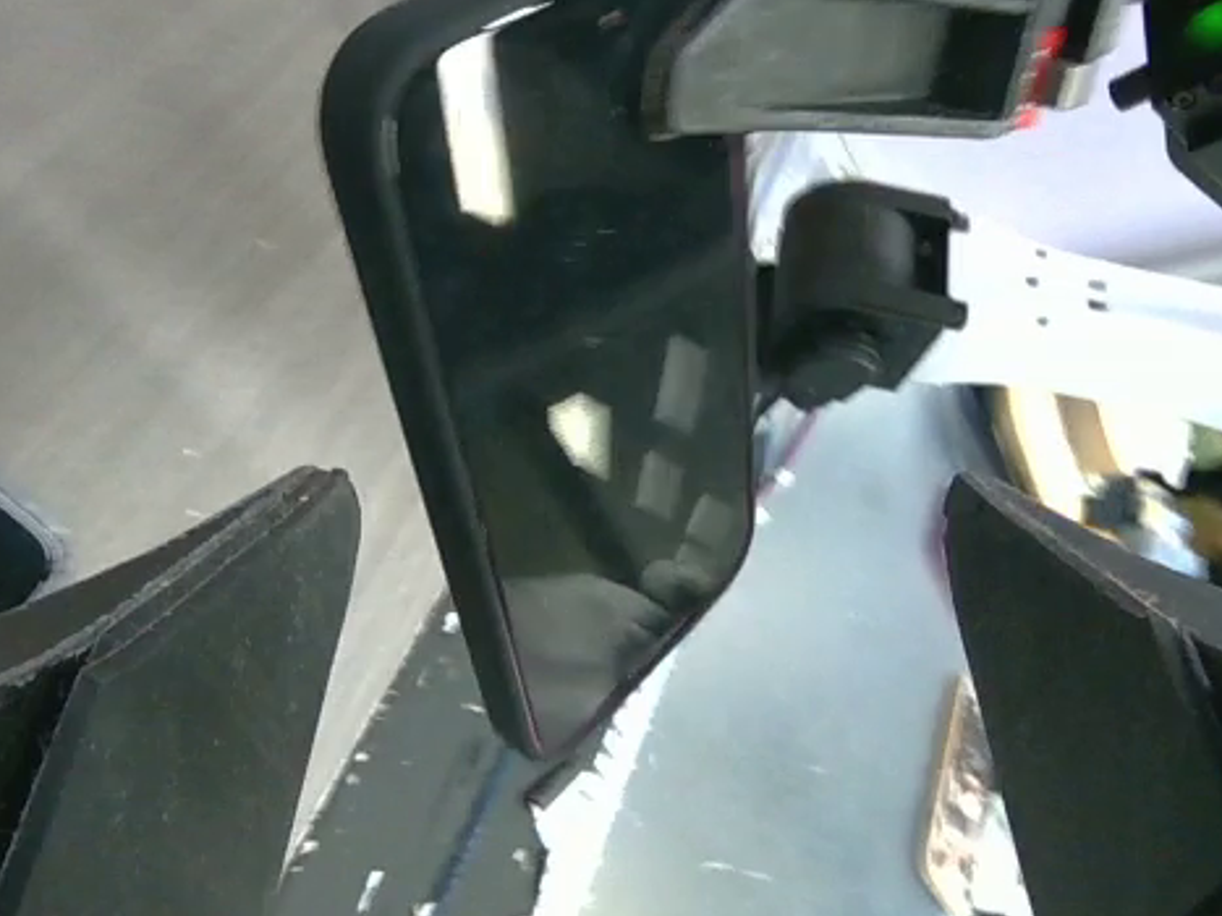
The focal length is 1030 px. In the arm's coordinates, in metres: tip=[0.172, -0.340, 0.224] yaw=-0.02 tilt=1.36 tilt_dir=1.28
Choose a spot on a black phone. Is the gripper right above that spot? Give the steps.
Black phone: at (550, 255)
Spot straight below the gripper: (533, 513)
Error right in the picture ≈ -0.020 m
Error up in the picture ≈ 0.032 m
Picture right, in the arm's axes = (cos(yaw), sin(yaw)) = (cos(-0.02), sin(-0.02)) = (1.000, -0.020)
Picture up, in the arm's axes = (-sin(yaw), cos(yaw)) = (0.020, 1.000)
Move = error right × picture right + error up × picture up = -0.020 × (1.000, -0.020) + 0.032 × (0.020, 1.000) = (-0.019, 0.032) m
Target = tip + move = (0.172, -0.340) + (-0.019, 0.032) = (0.153, -0.308) m
Distance to move = √((-0.019)² + 0.032²) = 0.037 m
Lined up (within 0.02 m)? 0.037 ≥ 0.02, so no
